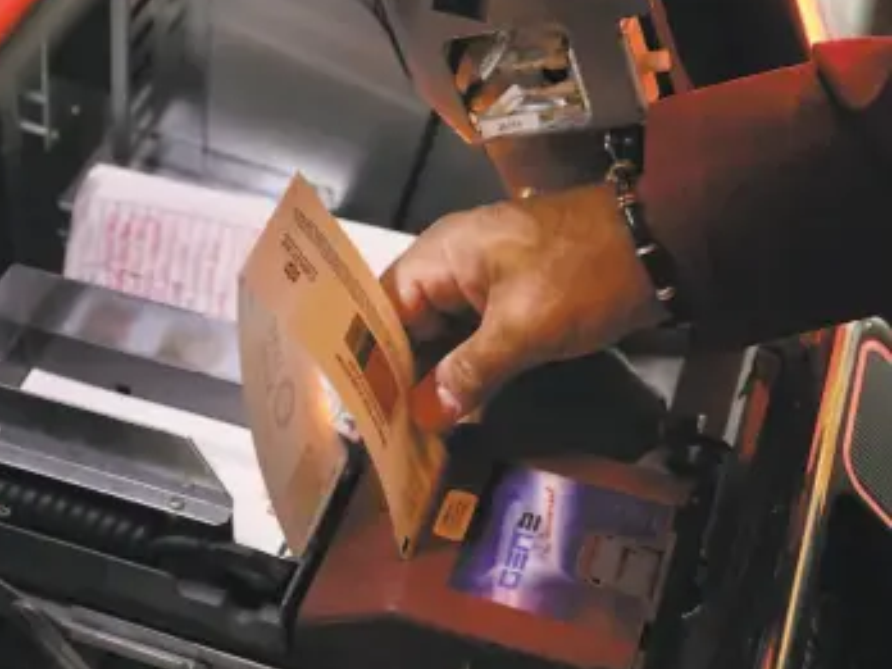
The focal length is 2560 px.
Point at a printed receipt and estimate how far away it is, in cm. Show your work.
Location: (347, 349)
Edges: (285, 193), (403, 554)
Apparent size = sqrt((403 - 285)^2 + (554 - 193)^2) = 380 px
Physical size: about 15.0 cm
Depth = focal length * physical size / apparent size = 2560 * 15.0 / 380 = 101.1 cm
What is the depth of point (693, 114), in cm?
103.8
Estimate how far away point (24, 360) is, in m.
1.141
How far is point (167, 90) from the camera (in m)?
1.342
